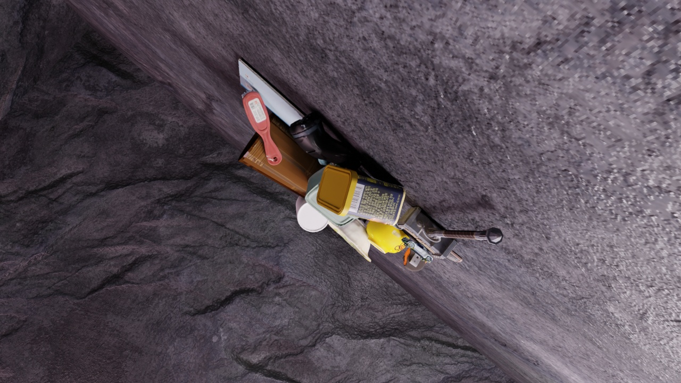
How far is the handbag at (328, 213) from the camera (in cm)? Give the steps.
Opposite edges: (315, 172), (342, 225)
Actual size across the view: about 12.7 cm
Size in pixels = sqrt((342 - 315)^2 + (225 - 172)^2) = 59 px
Focal length: about 490 px
Depth = focal length * actual size / size in pixels = 490 * 12.7 / 59 = 105.5 cm
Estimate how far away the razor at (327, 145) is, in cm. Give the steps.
Opposite edges: (304, 116), (355, 170)
Actual size across the view: about 12.6 cm
Size in pixels = sqrt((355 - 304)^2 + (170 - 116)^2) = 74 px
Depth = focal length * actual size / size in pixels = 490 * 12.6 / 74 = 83.4 cm
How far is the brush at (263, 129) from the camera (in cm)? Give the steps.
Opposite edges: (247, 92), (279, 163)
Actual size across the view: about 16.0 cm
Size in pixels = sqrt((279 - 247)^2 + (163 - 92)^2) = 78 px
Depth = focal length * actual size / size in pixels = 490 * 16.0 / 78 = 100.5 cm
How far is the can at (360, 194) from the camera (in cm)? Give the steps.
Opposite edges: (318, 186), (401, 208)
Actual size across the view: about 14.9 cm
Size in pixels = sqrt((401 - 318)^2 + (208 - 186)^2) = 86 px
Depth = focal length * actual size / size in pixels = 490 * 14.9 / 86 = 84.9 cm
